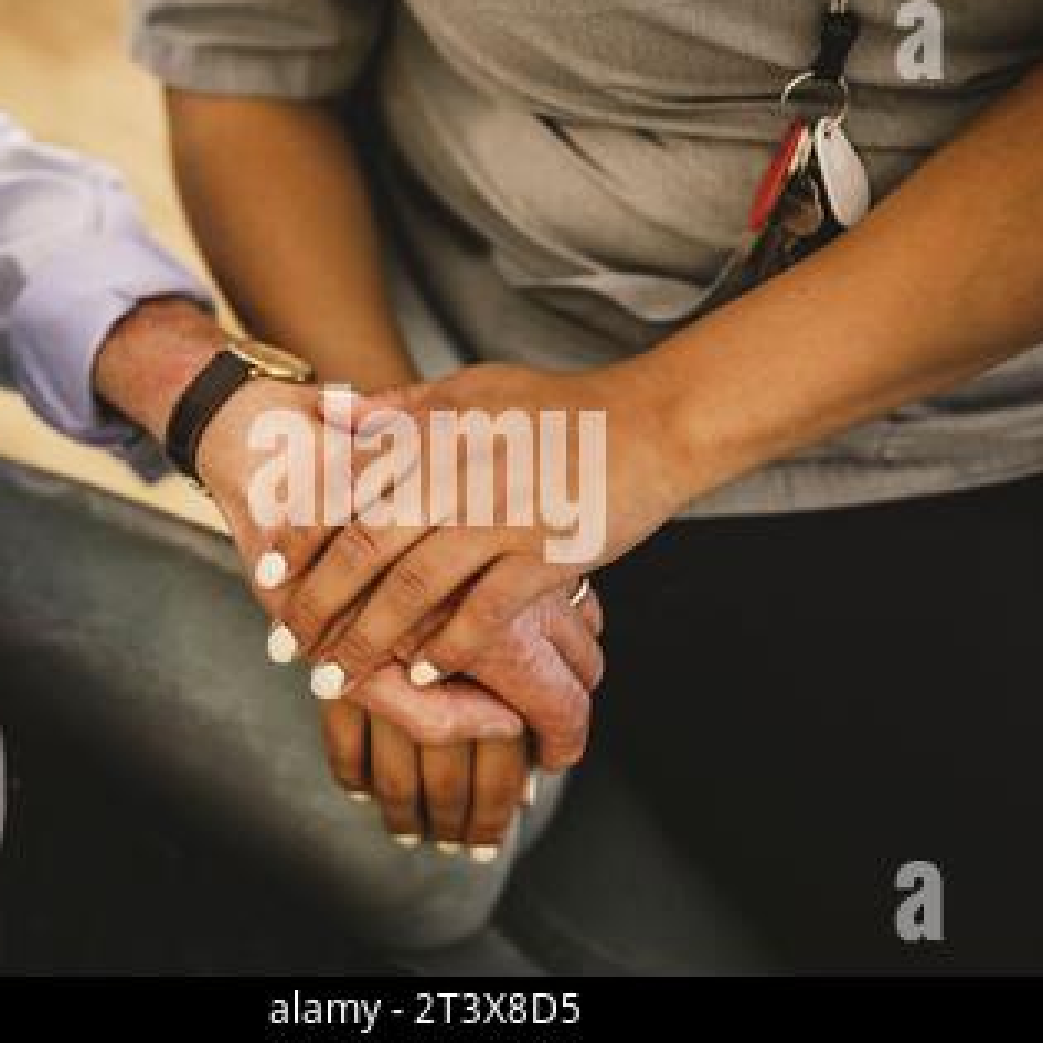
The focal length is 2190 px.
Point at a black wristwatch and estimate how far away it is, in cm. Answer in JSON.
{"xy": [220, 392], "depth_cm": 94.2}
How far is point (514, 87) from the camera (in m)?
0.958
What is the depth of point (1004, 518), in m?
1.018
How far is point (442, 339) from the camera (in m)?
1.114
